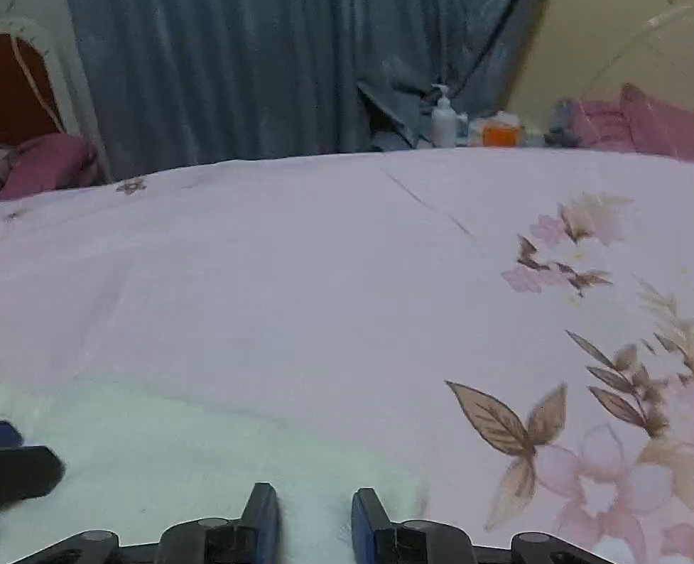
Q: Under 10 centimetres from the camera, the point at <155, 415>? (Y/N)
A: N
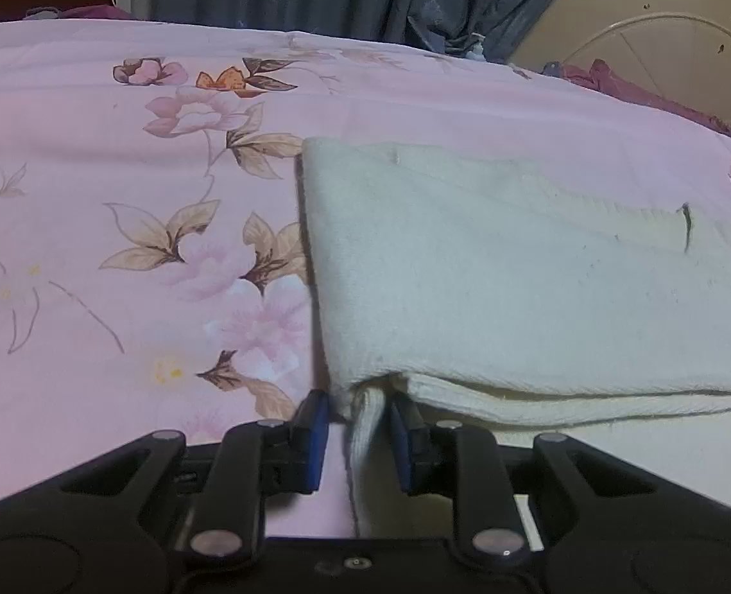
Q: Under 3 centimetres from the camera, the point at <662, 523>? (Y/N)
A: N
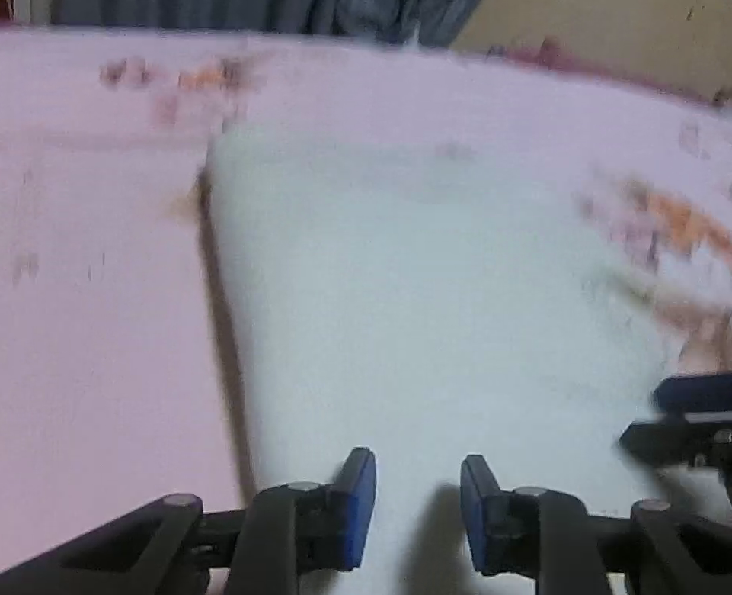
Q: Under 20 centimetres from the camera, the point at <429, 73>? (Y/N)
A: N
